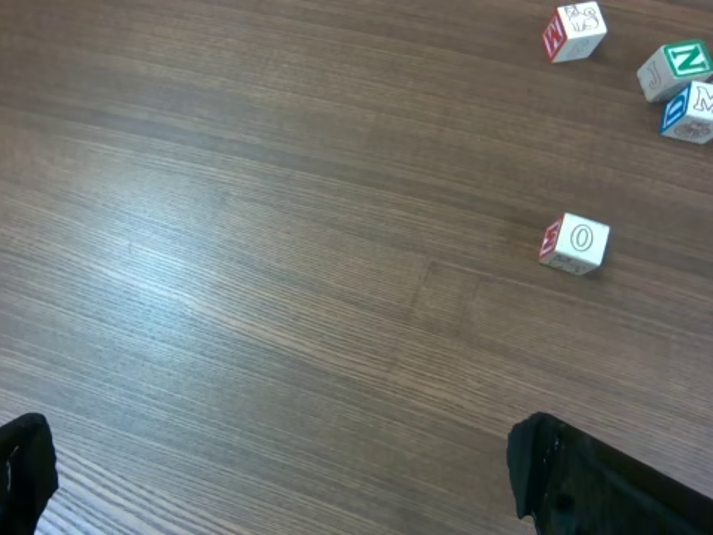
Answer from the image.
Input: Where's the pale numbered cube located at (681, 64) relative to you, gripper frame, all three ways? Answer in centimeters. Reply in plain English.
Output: To land the fingertips on the pale numbered cube located at (681, 64), translate the gripper 29.8 cm right, 5.2 cm up and 32.5 cm forward.
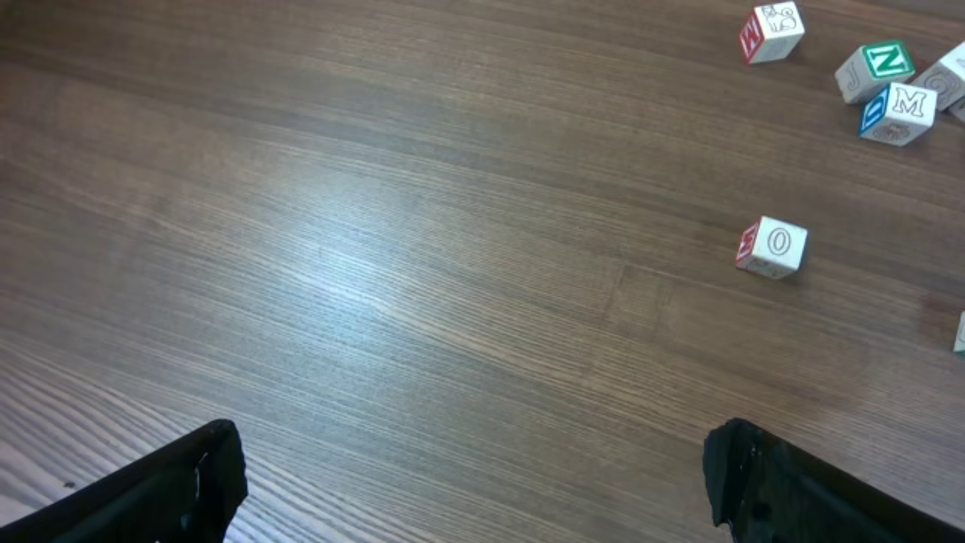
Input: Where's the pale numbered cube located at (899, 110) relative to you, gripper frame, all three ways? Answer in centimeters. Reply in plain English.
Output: To land the fingertips on the pale numbered cube located at (899, 110), translate the gripper 30.3 cm right, 2.3 cm up and 29.9 cm forward.
